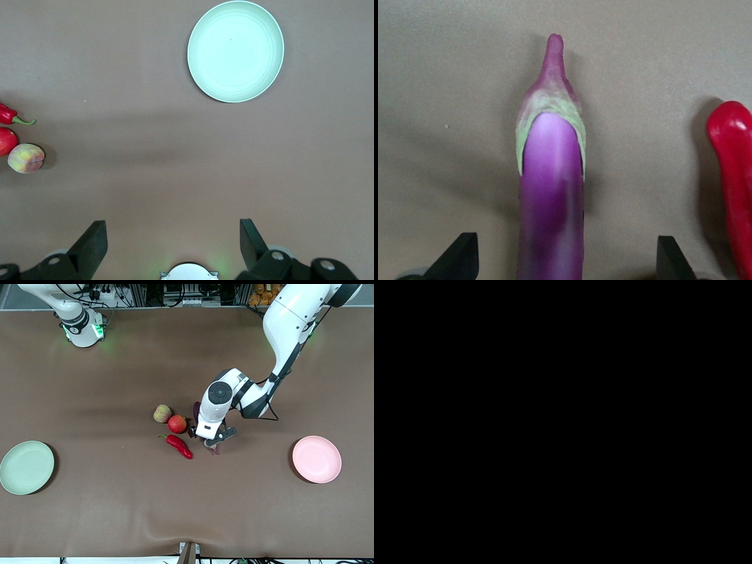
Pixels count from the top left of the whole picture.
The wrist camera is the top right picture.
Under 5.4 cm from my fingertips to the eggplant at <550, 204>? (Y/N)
Y
